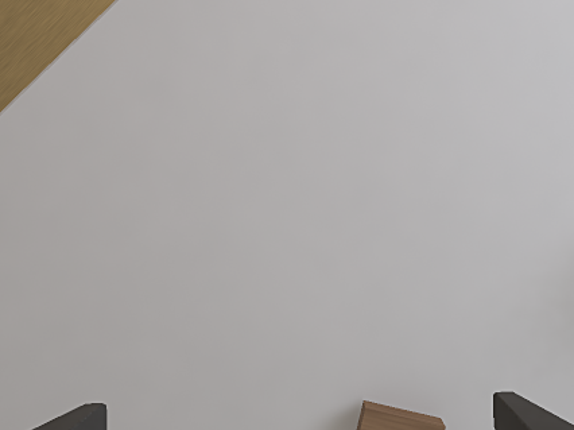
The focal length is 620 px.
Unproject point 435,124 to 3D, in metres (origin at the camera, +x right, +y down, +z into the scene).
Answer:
(0.065, -0.040, 0.265)

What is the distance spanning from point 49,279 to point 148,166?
2.52 inches

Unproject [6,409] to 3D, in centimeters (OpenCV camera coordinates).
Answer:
(-11.8, 8.2, 27.7)

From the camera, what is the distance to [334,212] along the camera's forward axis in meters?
0.268

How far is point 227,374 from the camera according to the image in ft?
0.891

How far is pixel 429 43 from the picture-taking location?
0.867 feet

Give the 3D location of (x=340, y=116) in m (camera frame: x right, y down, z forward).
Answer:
(0.023, -0.043, 0.267)

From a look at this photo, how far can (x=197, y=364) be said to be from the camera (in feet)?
0.893

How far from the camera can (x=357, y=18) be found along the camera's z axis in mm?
266

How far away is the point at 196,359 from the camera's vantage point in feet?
0.893

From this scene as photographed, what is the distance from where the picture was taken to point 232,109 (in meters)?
0.269

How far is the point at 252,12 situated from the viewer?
26.8 cm

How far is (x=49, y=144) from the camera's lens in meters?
0.274
